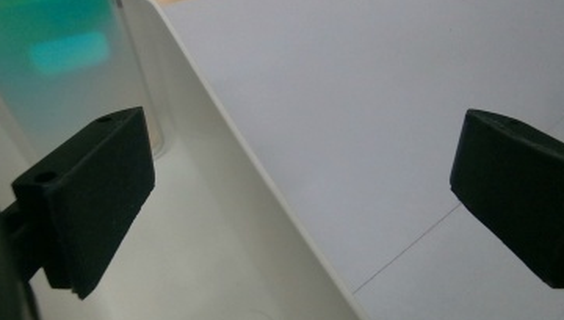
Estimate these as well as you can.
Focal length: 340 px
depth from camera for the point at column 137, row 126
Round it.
In this image, the depth of the point at column 137, row 126 is roughly 9 centimetres.
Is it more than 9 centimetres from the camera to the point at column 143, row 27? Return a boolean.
True
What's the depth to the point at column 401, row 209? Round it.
The distance between the lens and the point at column 401, row 209 is 25 centimetres.
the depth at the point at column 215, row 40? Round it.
From where the picture was taken, the point at column 215, row 40 is about 31 centimetres away.
